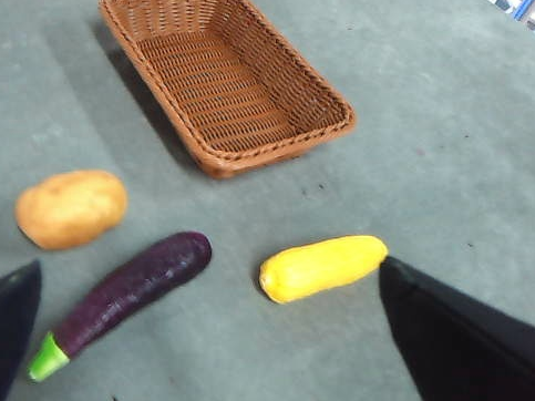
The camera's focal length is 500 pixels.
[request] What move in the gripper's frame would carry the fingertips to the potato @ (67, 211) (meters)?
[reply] It's 0.115 m to the left, 0.095 m down and 0.248 m forward in the gripper's frame.
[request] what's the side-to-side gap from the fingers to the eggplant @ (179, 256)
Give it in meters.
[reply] Roughly 0.026 m to the left for the eggplant.
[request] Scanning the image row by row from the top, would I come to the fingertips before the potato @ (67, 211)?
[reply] No.
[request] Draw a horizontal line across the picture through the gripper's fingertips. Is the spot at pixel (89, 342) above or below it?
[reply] The spot at pixel (89, 342) appears below the gripper's fingertips in the picture.
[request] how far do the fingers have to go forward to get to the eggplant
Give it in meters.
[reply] Still 0.243 m.
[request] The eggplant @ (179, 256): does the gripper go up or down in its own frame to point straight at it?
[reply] Move the gripper down.
